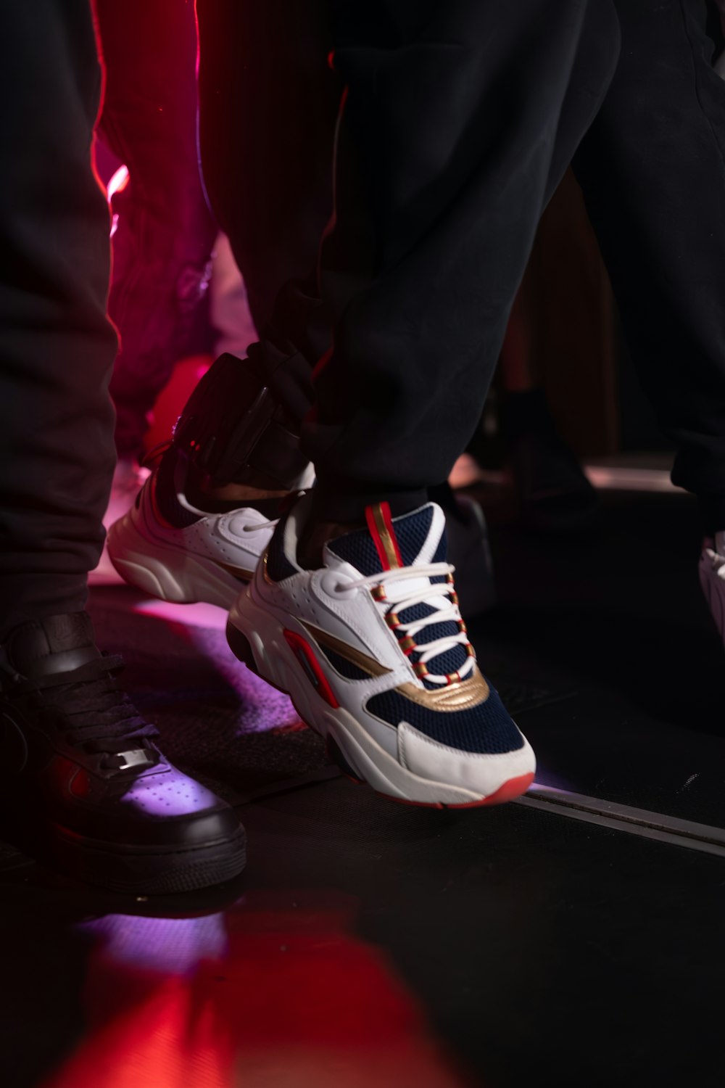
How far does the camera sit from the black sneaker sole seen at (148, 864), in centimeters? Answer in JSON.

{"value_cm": 109.3}

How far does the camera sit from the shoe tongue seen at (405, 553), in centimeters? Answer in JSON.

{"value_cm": 120.1}

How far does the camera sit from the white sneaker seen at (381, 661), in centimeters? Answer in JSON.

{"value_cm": 117.9}

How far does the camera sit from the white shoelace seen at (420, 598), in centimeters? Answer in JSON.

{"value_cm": 119.0}

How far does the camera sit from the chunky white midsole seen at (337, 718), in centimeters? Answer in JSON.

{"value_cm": 119.4}

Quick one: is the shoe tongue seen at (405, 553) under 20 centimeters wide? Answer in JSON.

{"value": true}

